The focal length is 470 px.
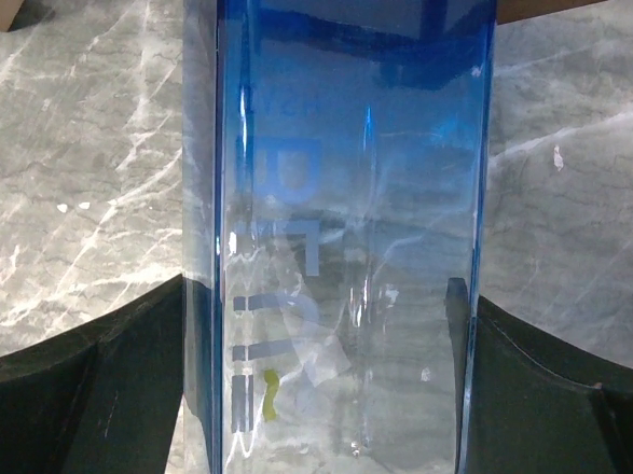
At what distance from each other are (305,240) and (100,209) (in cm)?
12.8

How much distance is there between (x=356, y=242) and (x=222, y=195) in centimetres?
3.5

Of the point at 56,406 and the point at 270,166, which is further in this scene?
the point at 270,166

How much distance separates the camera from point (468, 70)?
109mm

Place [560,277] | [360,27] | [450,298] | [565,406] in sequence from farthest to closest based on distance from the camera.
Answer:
[560,277] → [450,298] → [360,27] → [565,406]

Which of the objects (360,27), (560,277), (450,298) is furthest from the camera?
(560,277)

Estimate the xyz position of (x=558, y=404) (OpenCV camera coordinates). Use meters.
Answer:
(0.035, 0.025, 0.067)

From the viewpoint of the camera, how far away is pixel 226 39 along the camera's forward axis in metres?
0.104

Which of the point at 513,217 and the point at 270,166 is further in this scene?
the point at 513,217

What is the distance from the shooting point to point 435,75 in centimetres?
10.8

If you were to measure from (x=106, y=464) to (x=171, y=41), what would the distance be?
0.164m

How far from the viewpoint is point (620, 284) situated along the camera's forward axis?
173 mm

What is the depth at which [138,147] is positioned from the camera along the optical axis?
201 millimetres

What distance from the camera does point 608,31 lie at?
0.168m

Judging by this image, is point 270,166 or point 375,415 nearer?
point 270,166

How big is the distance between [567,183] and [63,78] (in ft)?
0.702

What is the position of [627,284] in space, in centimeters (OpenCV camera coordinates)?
(11.9, 1.8, 17.3)

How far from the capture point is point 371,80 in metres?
0.107

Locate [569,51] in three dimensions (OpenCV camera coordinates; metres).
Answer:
(0.096, -0.070, 0.171)

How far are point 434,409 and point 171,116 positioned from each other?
152 millimetres

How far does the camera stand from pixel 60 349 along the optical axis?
88 mm

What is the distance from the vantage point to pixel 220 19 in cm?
10.3
